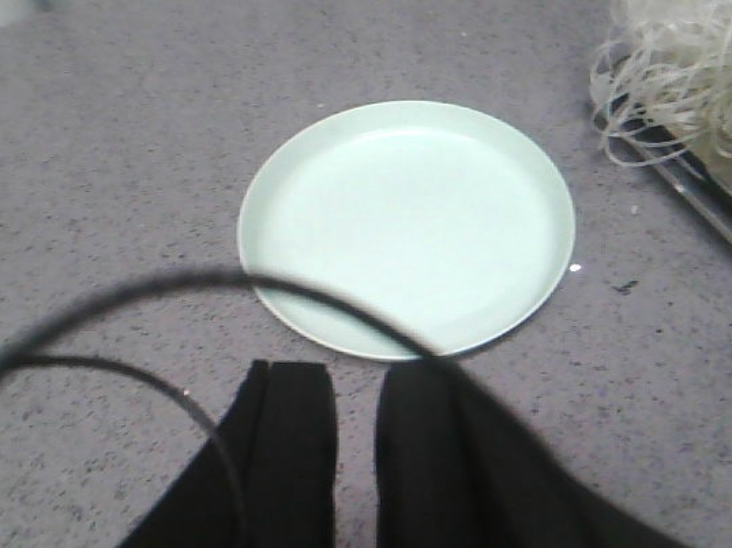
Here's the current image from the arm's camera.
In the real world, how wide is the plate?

Roughly 0.187 m

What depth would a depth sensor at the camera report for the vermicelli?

Roughly 0.335 m

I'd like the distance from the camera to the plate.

Roughly 0.390 m

